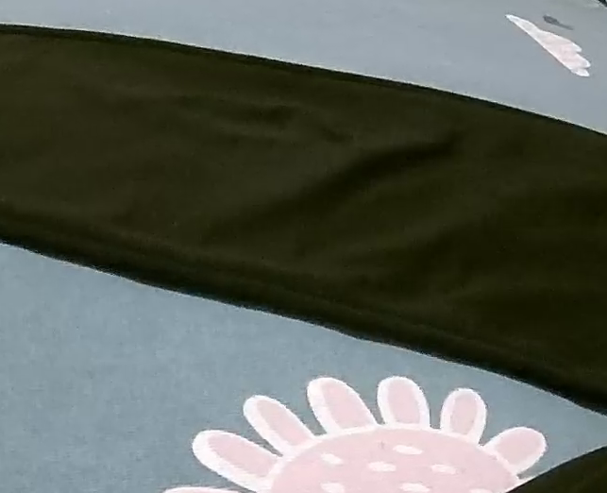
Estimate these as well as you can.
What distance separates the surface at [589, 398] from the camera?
Approximately 27 centimetres.
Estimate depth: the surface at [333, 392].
25 centimetres from the camera.
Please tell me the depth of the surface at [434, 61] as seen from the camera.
Roughly 54 centimetres.
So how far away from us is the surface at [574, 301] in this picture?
The camera is 31 centimetres from the surface at [574, 301].
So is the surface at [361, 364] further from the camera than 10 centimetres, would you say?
Yes
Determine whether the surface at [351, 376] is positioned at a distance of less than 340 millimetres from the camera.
Yes
